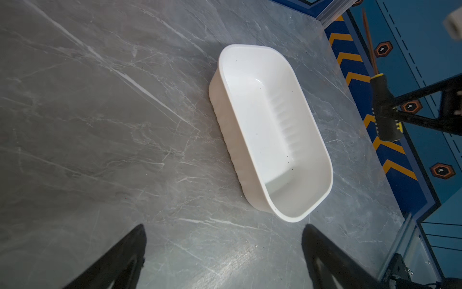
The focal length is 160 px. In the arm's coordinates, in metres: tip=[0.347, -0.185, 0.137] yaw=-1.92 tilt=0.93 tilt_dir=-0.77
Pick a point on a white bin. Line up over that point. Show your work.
White bin: at (273, 140)
Going straight down, the gripper lands at: (176, 220)
Offset right in the picture ≈ 0.172 m
Offset up in the picture ≈ 0.129 m
Picture right, in the arm's axes = (cos(yaw), sin(yaw)) = (cos(-1.92), sin(-1.92)) = (-0.342, -0.940)
Picture up, in the arm's axes = (-sin(yaw), cos(yaw)) = (0.940, -0.342)
Move = offset right × picture right + offset up × picture up = 0.172 × (-0.342, -0.940) + 0.129 × (0.940, -0.342) = (0.062, -0.206) m
New position = tip + move = (0.347, -0.185) + (0.062, -0.206) = (0.409, -0.391) m
Length of the move = √(0.062² + (-0.206)²) = 0.215 m
Lined up before moving (within 0.02 m)? 0.215 ≥ 0.02, so no
